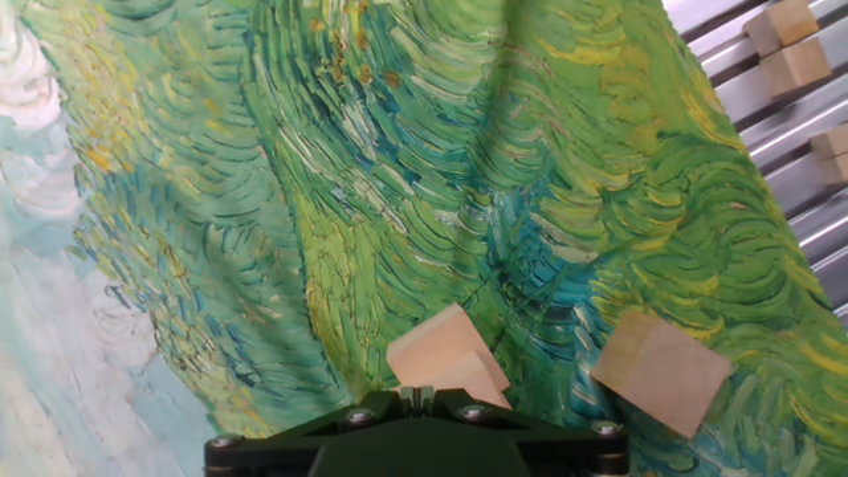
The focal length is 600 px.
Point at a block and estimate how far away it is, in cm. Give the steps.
Position in the image: (657, 369)
Endpoints: (638, 407), (684, 334)
Span in pixels = sqrt((684 - 638)**2 + (407 - 334)**2) = 86 px
Physical span ~ 5.7 cm
Distance = focal length * physical span / span in pixels = 600 * 5.7 / 86 = 39.8 cm
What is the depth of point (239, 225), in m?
0.437
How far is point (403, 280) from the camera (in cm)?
44.7
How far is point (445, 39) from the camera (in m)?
0.453
